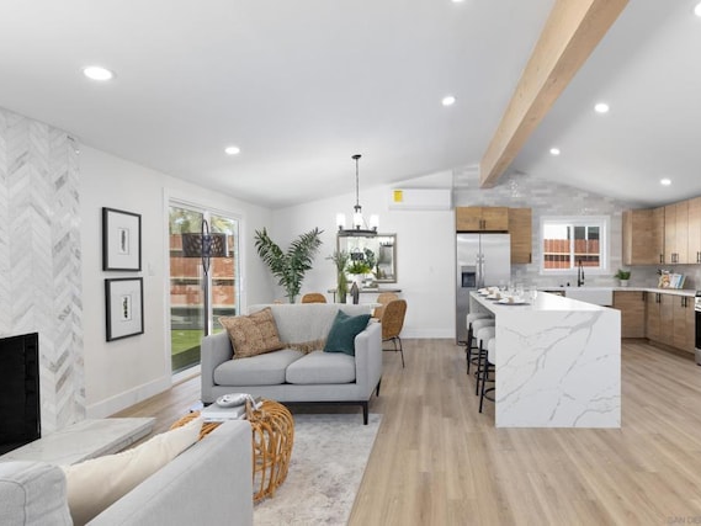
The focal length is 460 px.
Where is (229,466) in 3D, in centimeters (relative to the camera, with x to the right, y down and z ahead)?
(-40, 67, 150)

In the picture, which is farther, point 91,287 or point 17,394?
point 91,287

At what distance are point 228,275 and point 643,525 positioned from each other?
5360mm

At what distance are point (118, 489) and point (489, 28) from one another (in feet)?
10.8

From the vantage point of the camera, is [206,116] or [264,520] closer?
[264,520]

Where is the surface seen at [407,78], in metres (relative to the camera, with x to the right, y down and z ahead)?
(0.44, -1.44, 3.61)

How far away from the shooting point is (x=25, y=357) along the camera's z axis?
9.88ft

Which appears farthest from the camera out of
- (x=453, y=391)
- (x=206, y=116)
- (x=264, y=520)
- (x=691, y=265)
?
(x=691, y=265)

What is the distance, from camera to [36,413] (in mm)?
3071

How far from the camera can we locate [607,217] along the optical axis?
25.5 ft

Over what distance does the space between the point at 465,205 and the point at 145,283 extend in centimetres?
532

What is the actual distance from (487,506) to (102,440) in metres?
2.47

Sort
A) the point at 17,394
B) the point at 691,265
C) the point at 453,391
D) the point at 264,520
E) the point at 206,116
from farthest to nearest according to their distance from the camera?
the point at 691,265, the point at 453,391, the point at 206,116, the point at 17,394, the point at 264,520

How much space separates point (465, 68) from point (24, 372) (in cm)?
389

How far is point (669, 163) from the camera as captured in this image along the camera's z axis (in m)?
5.55

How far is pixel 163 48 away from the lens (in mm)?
2481

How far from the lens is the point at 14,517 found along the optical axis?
0.80 meters

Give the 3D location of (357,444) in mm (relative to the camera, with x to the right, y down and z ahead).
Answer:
(50, 1263, 3215)

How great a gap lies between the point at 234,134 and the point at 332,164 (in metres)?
1.91

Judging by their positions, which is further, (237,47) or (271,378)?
(271,378)

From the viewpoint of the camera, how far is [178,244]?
16.9 feet

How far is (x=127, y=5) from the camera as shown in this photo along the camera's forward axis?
2.07m

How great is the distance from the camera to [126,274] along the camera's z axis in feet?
13.7
